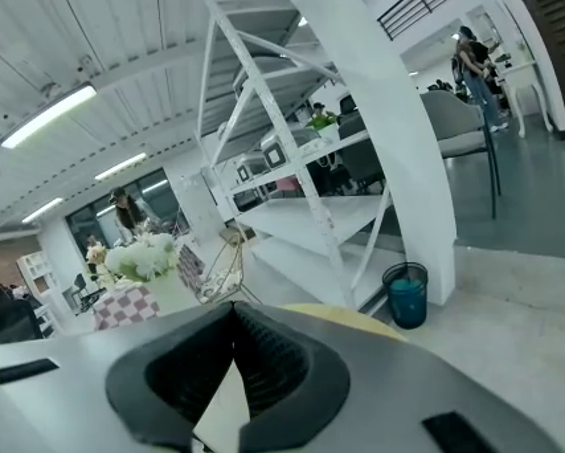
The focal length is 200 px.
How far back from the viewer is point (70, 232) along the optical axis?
10.670ft

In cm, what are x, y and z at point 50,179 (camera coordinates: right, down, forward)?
(-458.6, -84.1, 228.3)

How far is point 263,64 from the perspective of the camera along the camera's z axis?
888 millimetres

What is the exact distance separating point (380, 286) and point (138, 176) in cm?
517.7

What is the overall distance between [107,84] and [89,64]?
30.9cm

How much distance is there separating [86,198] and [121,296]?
181.67 inches

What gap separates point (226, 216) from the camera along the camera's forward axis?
5294mm

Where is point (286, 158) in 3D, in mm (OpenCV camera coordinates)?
(34, -424, 1218)

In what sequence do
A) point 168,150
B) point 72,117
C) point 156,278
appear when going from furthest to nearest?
point 168,150
point 72,117
point 156,278

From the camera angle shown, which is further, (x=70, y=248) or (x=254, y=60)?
(x=70, y=248)

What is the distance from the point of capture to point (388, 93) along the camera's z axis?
2.496ft

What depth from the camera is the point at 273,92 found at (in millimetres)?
996

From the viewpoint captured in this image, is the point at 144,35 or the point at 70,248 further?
the point at 70,248

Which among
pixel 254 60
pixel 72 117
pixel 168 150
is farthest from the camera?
pixel 168 150

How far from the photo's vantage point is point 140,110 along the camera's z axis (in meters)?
2.408

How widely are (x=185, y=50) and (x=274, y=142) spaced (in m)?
1.895

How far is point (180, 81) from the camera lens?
2316mm

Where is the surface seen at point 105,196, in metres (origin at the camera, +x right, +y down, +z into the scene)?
(-4.287, -0.651, 3.646)

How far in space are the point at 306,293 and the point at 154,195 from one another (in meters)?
4.313

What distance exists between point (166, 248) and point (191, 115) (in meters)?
4.299

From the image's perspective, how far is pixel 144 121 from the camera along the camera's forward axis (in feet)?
9.132

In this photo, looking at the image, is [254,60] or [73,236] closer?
[254,60]

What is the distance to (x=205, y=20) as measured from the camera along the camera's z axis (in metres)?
1.439
